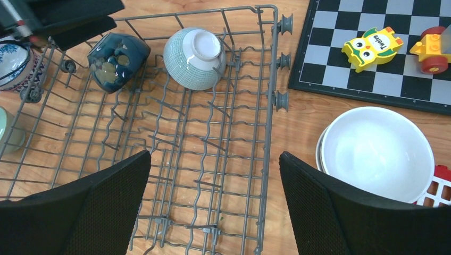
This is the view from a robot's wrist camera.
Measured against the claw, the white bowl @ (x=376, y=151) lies right.
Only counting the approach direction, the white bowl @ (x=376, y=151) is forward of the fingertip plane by 8 centimeters.
